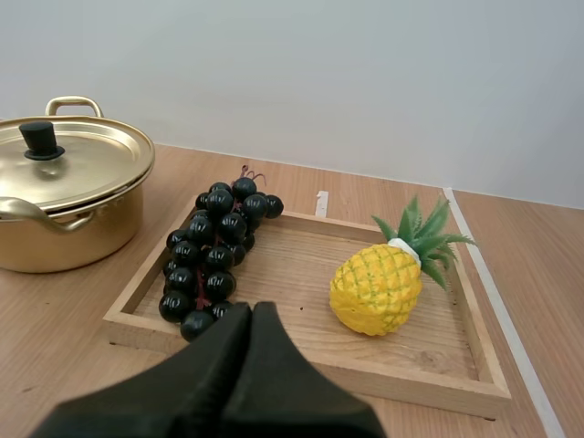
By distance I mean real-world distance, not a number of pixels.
Distance (the point at (268, 58), the point at (404, 313)):
13.0 inches
the point at (404, 313) vs the point at (494, 307) nearer camera:
the point at (404, 313)
the point at (511, 212) depth:
17.6 inches
the point at (136, 122) camera depth:
19.3 inches
shallower of the point at (63, 27) and the point at (50, 257):
the point at (50, 257)
distance camera to the point at (268, 58):
16.4 inches
